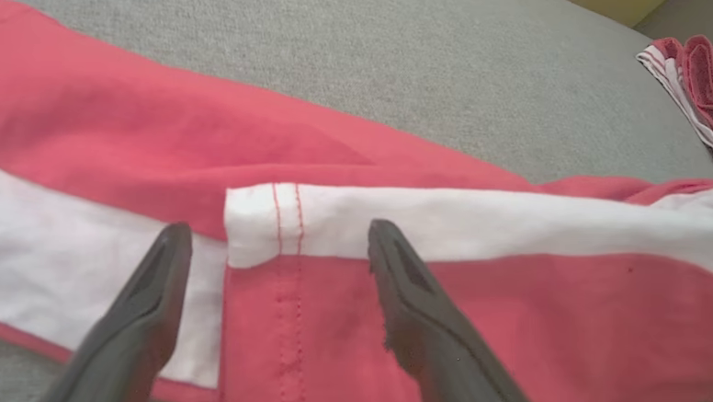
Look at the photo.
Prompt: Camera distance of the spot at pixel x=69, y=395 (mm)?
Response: Its depth is about 58 millimeters.

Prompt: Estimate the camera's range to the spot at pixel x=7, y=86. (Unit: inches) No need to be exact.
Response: The spot at pixel x=7, y=86 sits about 4 inches away.

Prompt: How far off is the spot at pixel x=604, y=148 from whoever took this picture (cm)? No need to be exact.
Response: It's roughly 29 centimeters from the lens.

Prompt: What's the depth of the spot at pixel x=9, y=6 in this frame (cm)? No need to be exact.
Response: 11 centimeters from the camera.

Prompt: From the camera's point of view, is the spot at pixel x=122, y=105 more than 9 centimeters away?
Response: yes

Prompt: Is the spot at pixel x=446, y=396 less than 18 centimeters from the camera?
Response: yes

